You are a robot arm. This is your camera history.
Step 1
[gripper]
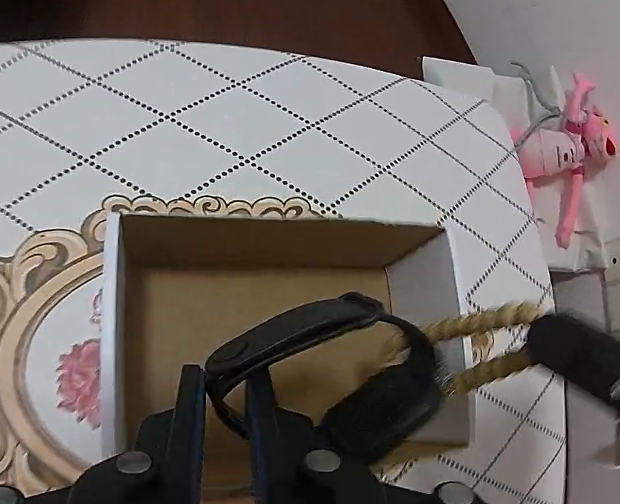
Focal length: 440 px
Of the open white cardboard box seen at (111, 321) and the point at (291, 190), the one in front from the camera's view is the open white cardboard box seen at (111, 321).
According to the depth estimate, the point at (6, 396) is 18 centimeters from the camera.
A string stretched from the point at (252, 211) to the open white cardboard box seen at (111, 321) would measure 13 centimeters.
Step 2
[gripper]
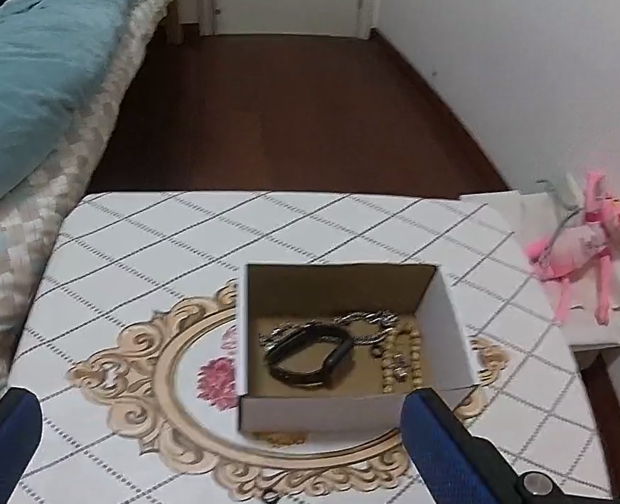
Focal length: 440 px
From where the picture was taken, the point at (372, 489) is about 29 centimeters away.
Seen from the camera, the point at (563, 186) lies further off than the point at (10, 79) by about 52 centimeters.
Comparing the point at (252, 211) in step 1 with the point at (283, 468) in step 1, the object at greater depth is the point at (252, 211) in step 1.
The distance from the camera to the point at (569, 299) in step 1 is 81 centimeters.
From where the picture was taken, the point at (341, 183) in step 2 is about 126 centimeters away.
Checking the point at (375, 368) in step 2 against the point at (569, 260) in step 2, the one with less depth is the point at (375, 368) in step 2.
